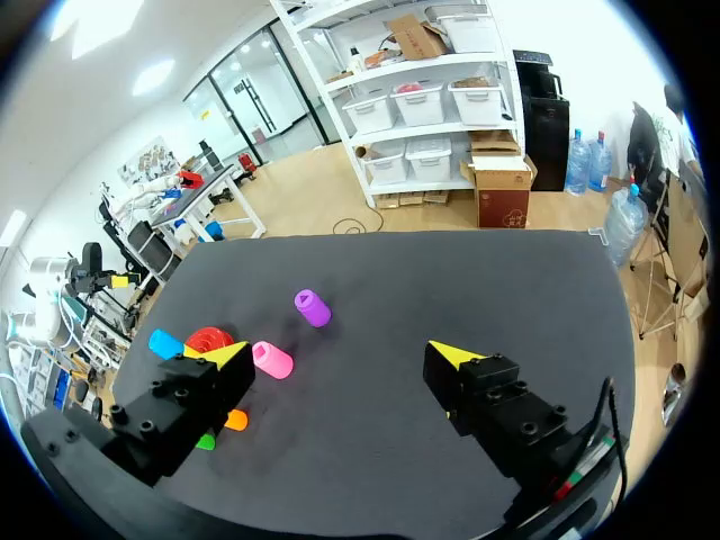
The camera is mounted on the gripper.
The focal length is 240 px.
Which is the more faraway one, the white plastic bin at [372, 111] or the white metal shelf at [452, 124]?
The white plastic bin.
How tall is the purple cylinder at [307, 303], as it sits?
About 52mm.
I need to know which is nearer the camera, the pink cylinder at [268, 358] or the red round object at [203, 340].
The pink cylinder.
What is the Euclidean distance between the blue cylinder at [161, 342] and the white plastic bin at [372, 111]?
About 1565mm.
